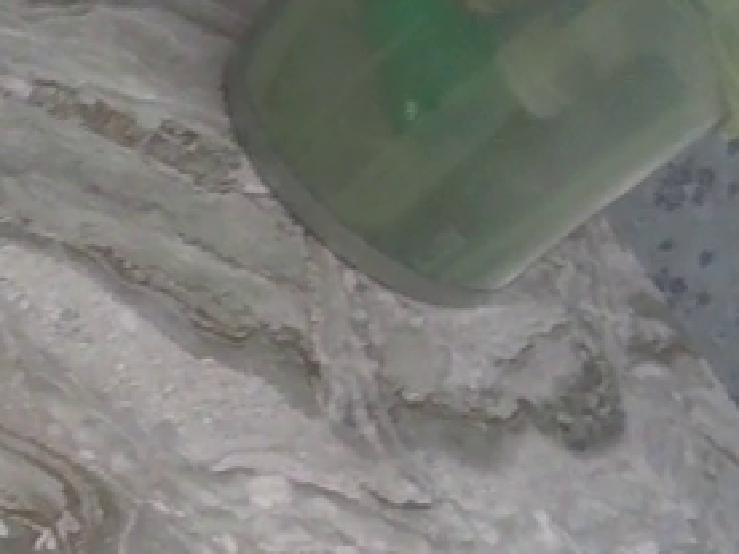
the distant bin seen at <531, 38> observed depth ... 48cm
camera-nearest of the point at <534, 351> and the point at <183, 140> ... The point at <183, 140>
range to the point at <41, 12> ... 53cm
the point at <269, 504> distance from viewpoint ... 42cm
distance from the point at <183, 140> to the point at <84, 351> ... 17cm
